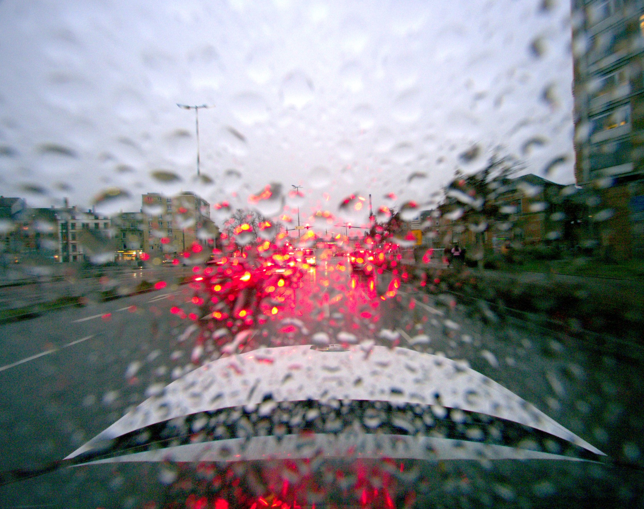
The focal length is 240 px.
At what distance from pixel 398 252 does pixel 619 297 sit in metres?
10.5

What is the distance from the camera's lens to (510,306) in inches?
239

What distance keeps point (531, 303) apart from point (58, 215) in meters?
113

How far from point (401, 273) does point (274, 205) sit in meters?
28.3

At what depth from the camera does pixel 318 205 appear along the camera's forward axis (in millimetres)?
39026

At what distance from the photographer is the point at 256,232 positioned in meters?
38.1

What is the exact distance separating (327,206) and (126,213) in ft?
251

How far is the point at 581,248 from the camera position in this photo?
84.7 feet

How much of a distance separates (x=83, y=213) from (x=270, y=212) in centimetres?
7785

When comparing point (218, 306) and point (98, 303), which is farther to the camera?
point (98, 303)

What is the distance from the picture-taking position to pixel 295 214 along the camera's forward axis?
39.0m

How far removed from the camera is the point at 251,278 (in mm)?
7236

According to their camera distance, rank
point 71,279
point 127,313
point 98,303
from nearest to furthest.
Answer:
point 127,313 → point 98,303 → point 71,279

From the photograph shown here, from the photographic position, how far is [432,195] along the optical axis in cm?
1386

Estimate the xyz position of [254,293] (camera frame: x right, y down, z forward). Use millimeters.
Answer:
(-2132, 1181, 7129)

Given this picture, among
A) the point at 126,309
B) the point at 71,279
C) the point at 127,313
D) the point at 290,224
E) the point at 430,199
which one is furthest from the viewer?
the point at 290,224

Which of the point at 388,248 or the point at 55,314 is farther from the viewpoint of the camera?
the point at 388,248

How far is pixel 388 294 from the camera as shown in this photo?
14513 millimetres

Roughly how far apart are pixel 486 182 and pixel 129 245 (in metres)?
100

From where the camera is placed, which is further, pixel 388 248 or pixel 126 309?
pixel 388 248

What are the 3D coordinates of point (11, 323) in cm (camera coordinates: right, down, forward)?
(-739, 163, 565)

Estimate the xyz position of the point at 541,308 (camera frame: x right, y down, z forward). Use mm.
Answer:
(5024, 1281, 5634)

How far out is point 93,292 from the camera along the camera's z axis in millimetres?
10055
